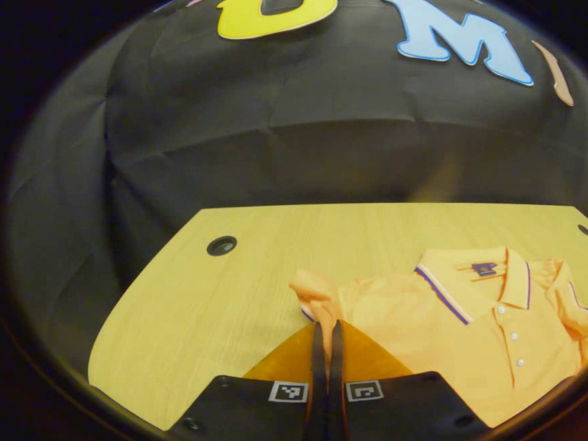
Q: Please tell me the depth of the wooden table near (218, 302) as seen from the camera.
A: 24.3 centimeters
Q: depth of the orange polo shirt near (467, 329)
A: 14.1 centimeters
Q: Need to know if the point at (216, 257) is further from the camera than the point at (425, 182). Reply YES or NO.
A: NO
Q: What distance separates the point at (451, 112) from the camera?
A: 32.2 centimeters
Q: What's the distance between the orange polo shirt near (467, 329) and the point at (409, 296)?
A: 8.5 centimeters
Q: Of the point at (160, 282) and the point at (222, 372), which sits deeper in the scene?
A: the point at (160, 282)
Q: In this picture, how far from the camera is the point at (148, 183)?
A: 56.0 centimeters
Q: The point at (148, 183) from the wooden table near (218, 302), distance?
A: 54.6 centimeters
